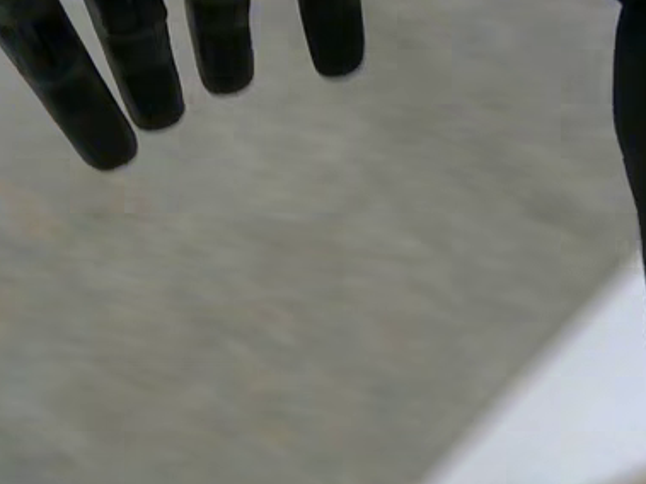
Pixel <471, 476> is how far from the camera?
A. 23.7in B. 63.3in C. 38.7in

A.

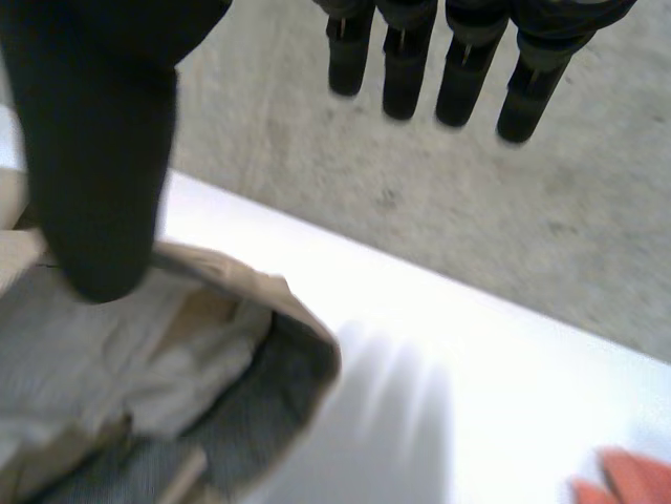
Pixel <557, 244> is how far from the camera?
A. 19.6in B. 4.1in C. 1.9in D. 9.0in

A.

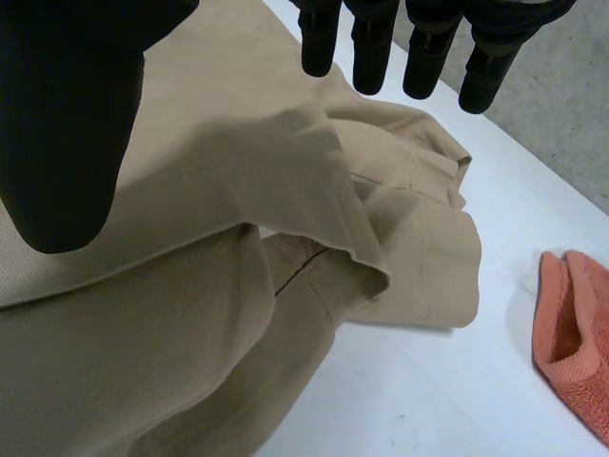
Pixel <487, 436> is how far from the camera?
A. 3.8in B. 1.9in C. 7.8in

C.

